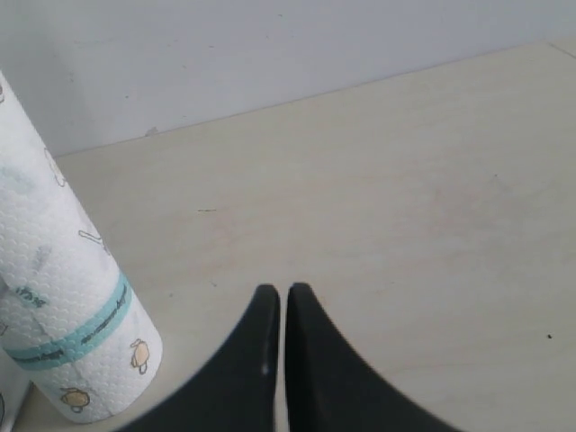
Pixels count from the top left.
**Question:** How far does the beige table seen at column 405, row 198 lie from the point of view of this shot, in millimetres? Use a full sentence.
**Answer:** The beige table seen at column 405, row 198 lies at roughly 424 millimeters from the camera.

**Question:** Tell me the distance from the viewpoint to pixel column 513, row 121. Measure in millimetres. Use a full sentence.
**Answer:** Pixel column 513, row 121 has a depth from the camera of 488 millimeters.

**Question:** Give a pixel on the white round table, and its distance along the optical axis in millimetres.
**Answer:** I can't see the white round table here.

**Question:** Can you tell if the roll is more than 100 millimeters away from the camera? Answer yes or no.
**Answer:** yes

**Question:** Pixel column 204, row 309 or pixel column 82, row 398, farther from camera? Use a full sentence.
**Answer:** Of pixel column 204, row 309 and pixel column 82, row 398, the one farther from the camera is pixel column 204, row 309.

